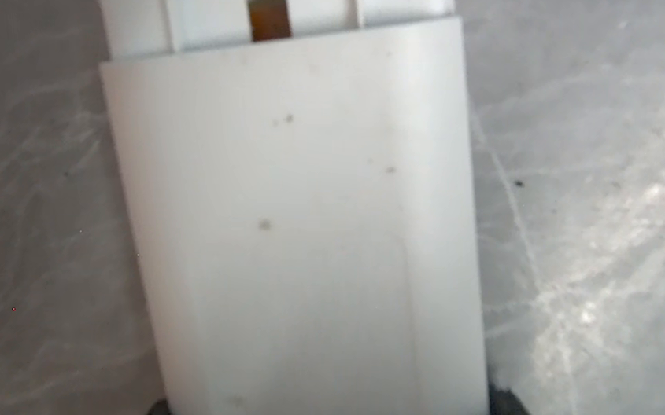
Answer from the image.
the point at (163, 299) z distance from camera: 9cm
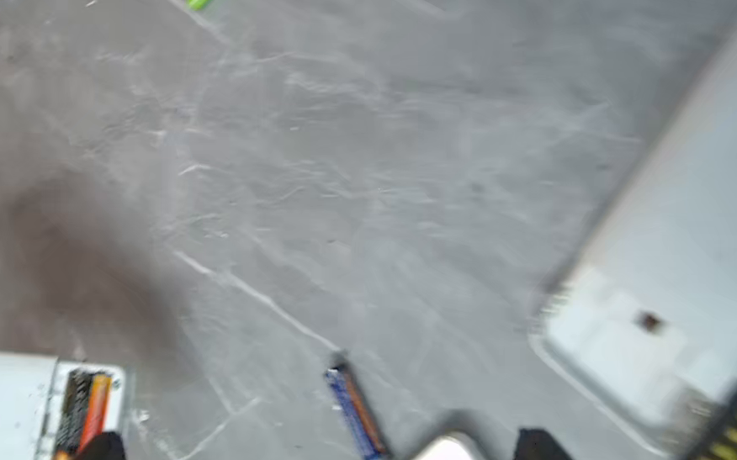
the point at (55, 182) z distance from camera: 38cm
